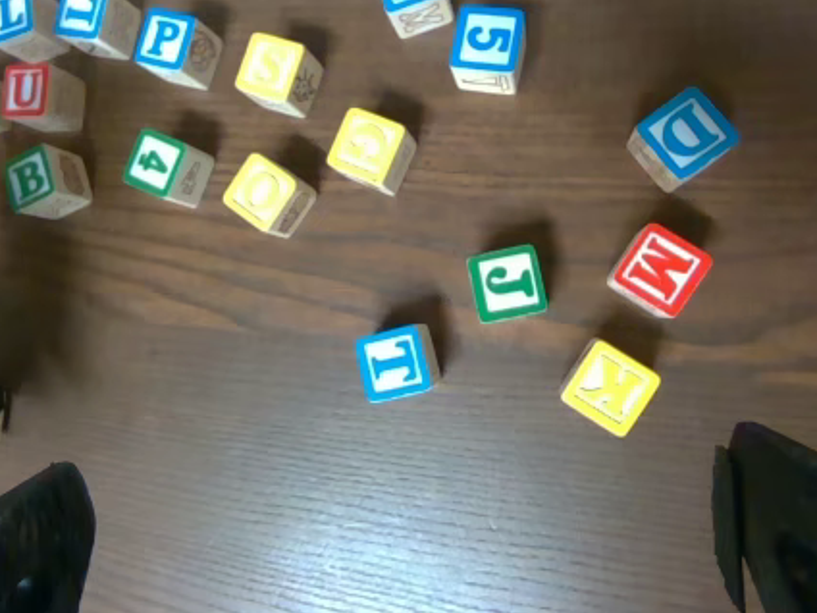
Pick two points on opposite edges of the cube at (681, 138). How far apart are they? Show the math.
True size: about 3.1 cm
Edges: (659, 108), (704, 169)
Size in the image = sqrt((704 - 659)^2 + (169 - 108)^2) = 76 px
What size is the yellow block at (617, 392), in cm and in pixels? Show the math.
True size: about 3.0 cm
Edges: (577, 367), (642, 408)
Size in the image = sqrt((642 - 577)^2 + (408 - 367)^2) = 77 px
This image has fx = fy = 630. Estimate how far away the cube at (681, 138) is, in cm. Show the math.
Distance = focal length * true size / size in the image = 630 * 3.1 / 76 = 25.7 cm
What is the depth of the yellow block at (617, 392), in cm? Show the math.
Distance = focal length * true size / size in the image = 630 * 3.0 / 77 = 24.5 cm
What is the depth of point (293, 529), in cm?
31.9
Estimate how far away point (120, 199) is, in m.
0.359
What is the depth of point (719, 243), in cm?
28.2
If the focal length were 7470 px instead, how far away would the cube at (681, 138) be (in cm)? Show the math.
Distance = focal length * true size / size in the image = 7470 * 3.1 / 76 = 304.7 cm
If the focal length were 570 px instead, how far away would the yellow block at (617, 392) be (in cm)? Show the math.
Distance = focal length * true size / size in the image = 570 * 3.0 / 77 = 22.2 cm
